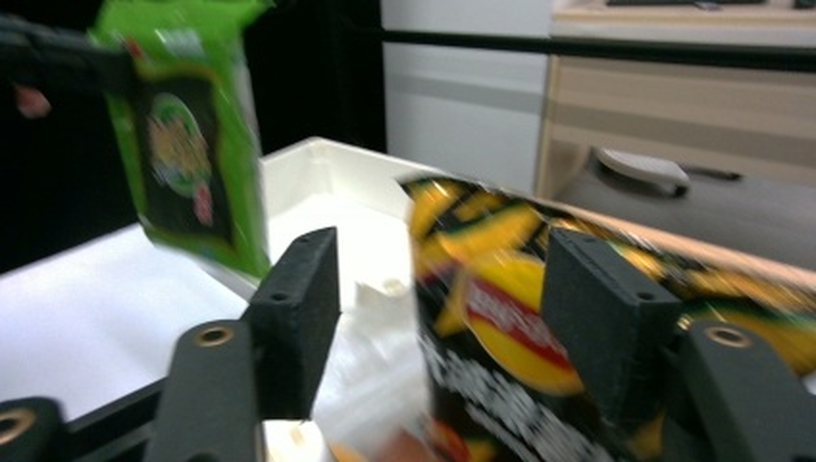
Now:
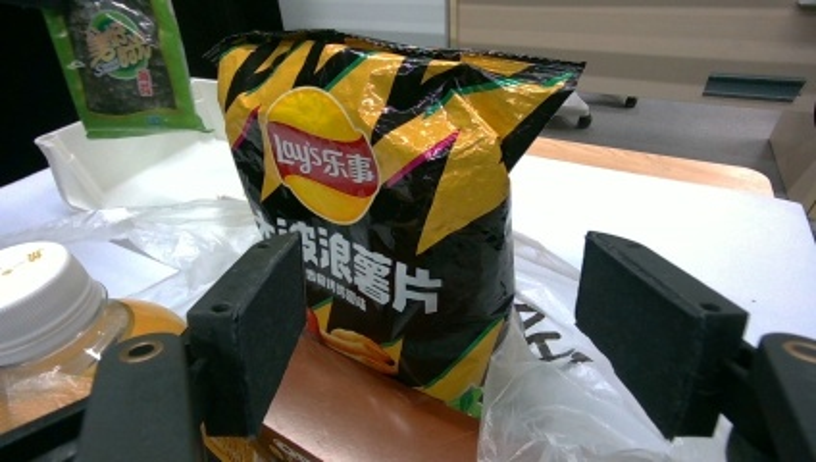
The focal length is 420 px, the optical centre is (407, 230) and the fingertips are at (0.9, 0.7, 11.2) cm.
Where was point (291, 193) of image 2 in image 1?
[476, 339]
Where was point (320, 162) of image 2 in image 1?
[523, 326]
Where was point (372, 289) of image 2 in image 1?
[558, 461]
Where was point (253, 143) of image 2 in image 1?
[443, 283]
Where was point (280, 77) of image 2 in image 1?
[493, 237]
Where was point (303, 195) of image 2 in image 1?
[489, 344]
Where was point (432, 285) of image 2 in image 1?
out of view
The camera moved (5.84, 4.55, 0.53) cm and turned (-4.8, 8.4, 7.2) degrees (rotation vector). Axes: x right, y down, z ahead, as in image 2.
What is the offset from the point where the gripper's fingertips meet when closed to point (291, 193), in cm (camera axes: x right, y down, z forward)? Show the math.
Match in image 1: (476, 339)
Lens distortion: small
Without the rotation = (476, 339) rotated by (4.8, -8.4, -7.2) degrees = (424, 296)
Parallax in x = 424 - 291 = 133 px
Pixels from centre = 424 - 407 = 17 px
Depth = (focal length · move right - pixels from centre · move ahead) / parallax = (420 · 5.84 - 17 · 0.53) / 133 = (2452.8 - 9.01) / 133 = 2443.79 / 133 = 18.4 cm
Right of the camera = (x - centre x) · depth / focal length = (291 - 407) · 18.4 / 420 = -5.1 cm
Down from the camera = (y - centre y) · depth / focal length = (193 - 230) · 18.4 / 420 = -1.6 cm
Offset = (right, down, depth) - fingertips = (-5.1, -1.6, 18.4) - (0.9, 0.7, 11.2) = (-6.0, -2.3, 7.2) cm
Would the fingertips close on that exact spot? no
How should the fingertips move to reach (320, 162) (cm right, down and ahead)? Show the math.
Match in image 1: (523, 326)
Lens distortion: small
Without the rotation = (523, 326) rotated by (4.8, -8.4, -7.2) degrees = (466, 277)
Parallax in x = 466 - 320 = 146 px
Pixels from centre = 466 - 407 = 59 px
Depth = (focal length · move right - pixels from centre · move ahead) / parallax = (420 · 5.84 - 59 · 0.53) / 146 = (2452.8 - 31.27) / 146 = 2421.53 / 146 = 16.6 cm
Right of the camera = (x - centre x) · depth / focal length = (320 - 407) · 16.6 / 420 = -3.4 cm
Down from the camera = (y - centre y) · depth / focal length = (162 - 230) · 16.6 / 420 = -2.7 cm
Offset = (right, down, depth) - fingertips = (-3.4, -2.7, 16.6) - (0.9, 0.7, 11.2) = (-4.3, -3.4, 5.4) cm
Would the fingertips close on that exact spot? no
